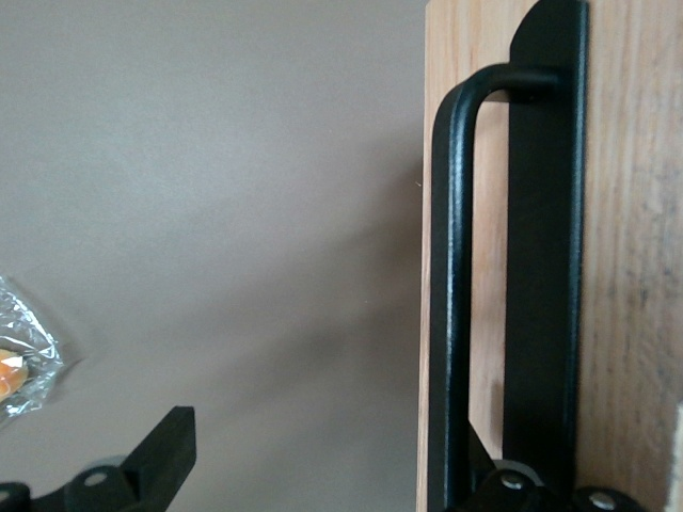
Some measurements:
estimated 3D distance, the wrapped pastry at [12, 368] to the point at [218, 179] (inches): 7.8
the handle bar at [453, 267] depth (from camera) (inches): 3.9
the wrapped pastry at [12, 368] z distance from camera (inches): 11.5
